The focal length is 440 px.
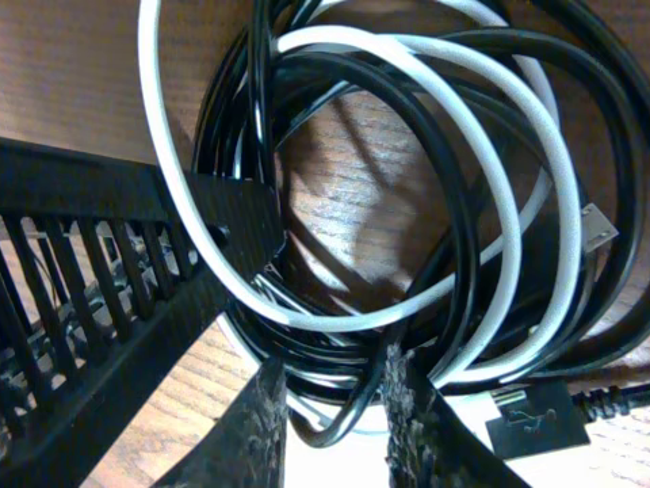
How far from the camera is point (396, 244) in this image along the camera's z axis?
0.363 ft

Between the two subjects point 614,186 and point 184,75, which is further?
point 184,75

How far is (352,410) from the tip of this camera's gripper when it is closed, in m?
0.020

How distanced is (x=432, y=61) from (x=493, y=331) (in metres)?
0.058

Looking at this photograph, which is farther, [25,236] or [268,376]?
[268,376]

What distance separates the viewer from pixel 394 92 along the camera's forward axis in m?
0.087

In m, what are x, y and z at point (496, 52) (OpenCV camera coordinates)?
(0.033, -0.037, 0.085)

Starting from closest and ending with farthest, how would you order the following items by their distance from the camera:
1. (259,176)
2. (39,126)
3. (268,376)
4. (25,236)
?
(25,236), (268,376), (259,176), (39,126)

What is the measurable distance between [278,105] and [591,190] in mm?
70

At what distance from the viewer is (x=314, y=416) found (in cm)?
13.2

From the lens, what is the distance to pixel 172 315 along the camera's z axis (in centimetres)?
7.9

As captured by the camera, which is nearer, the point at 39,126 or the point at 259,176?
the point at 259,176

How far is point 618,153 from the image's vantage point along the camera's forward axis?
0.083 meters

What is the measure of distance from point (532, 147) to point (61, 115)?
140mm

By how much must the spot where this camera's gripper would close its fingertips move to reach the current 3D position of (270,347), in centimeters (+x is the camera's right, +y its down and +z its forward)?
(-1.5, -0.6, 2.5)

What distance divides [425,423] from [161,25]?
0.377ft

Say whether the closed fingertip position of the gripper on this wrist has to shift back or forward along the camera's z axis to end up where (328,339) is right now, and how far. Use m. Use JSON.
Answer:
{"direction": "forward", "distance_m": 0.021}

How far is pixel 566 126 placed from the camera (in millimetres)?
88

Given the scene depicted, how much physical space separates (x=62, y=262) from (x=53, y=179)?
13 millimetres

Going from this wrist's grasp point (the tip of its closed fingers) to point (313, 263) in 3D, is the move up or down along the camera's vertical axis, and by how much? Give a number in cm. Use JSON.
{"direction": "up", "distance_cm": 2.9}

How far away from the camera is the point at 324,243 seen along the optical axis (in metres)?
0.119

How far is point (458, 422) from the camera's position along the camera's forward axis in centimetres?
6.6

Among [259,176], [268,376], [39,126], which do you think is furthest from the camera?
[39,126]

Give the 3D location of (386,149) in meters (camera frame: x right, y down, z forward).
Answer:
(0.015, -0.022, 0.104)

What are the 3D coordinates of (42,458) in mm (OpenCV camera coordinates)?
(-39, 30, 60)

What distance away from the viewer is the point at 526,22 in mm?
85

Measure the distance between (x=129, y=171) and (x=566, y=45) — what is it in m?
0.081
